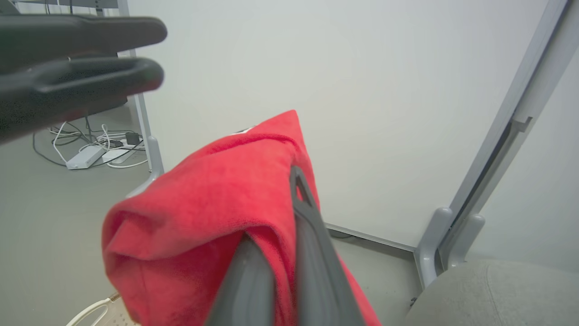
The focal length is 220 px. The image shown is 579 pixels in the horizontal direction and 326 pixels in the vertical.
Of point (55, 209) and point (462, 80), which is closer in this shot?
point (462, 80)

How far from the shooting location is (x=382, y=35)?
1.473 feet

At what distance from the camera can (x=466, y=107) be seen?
457 millimetres

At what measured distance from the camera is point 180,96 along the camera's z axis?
26.65 inches

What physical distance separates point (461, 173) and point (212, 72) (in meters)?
0.69

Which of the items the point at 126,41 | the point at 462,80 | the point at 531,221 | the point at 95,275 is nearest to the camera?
the point at 126,41

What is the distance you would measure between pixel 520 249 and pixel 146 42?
33.82 inches

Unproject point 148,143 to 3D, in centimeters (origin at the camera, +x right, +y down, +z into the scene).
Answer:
(-50.4, -6.8, 79.7)

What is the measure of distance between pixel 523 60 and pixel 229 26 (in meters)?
0.63

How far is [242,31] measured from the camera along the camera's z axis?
1.750 ft

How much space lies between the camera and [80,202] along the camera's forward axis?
0.81 metres

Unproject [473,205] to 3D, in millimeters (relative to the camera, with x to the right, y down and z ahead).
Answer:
(471, 110, 541)

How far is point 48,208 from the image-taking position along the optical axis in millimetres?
768

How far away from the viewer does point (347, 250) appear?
718 mm

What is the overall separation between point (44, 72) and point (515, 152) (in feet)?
2.32

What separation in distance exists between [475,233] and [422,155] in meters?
0.27

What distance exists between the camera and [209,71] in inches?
23.95

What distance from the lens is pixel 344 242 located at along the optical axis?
0.74 m

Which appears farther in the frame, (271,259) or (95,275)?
(95,275)

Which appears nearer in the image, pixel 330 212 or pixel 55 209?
pixel 330 212

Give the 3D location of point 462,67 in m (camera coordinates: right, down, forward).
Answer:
(0.352, -0.189, 0.428)

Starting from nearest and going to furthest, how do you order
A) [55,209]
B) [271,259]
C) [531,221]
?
[271,259] → [531,221] → [55,209]

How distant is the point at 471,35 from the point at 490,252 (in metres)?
0.56
